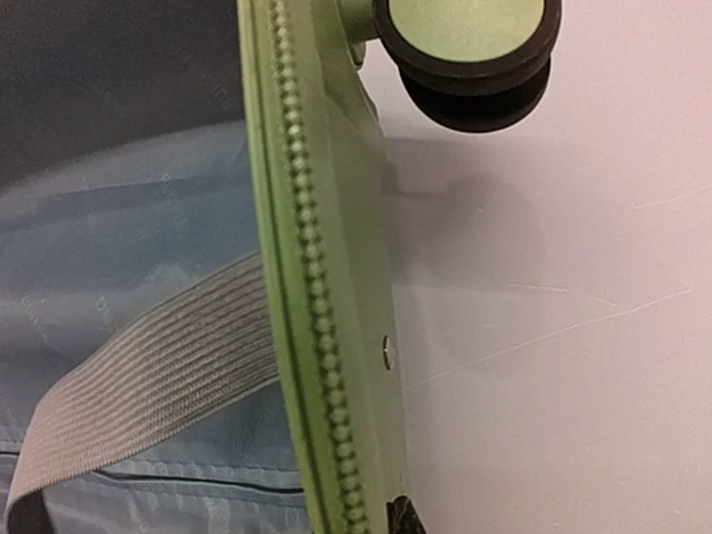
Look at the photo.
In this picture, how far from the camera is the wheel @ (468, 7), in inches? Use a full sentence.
The estimated depth of the wheel @ (468, 7) from the camera is 3.6 in.
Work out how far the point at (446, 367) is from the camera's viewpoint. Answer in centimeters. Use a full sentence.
Seen from the camera, the point at (446, 367) lies at a depth of 23.7 cm.
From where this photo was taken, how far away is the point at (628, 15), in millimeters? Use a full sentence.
From the viewpoint of this photo, the point at (628, 15) is 203 mm away.
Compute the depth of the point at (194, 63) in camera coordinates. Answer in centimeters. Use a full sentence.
Looking through the camera, the point at (194, 63) is about 19.4 cm away.
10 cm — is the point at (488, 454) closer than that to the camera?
no
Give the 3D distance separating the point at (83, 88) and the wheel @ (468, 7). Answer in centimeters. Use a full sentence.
The direct distance between the point at (83, 88) and the wheel @ (468, 7) works out to 20.1 cm.
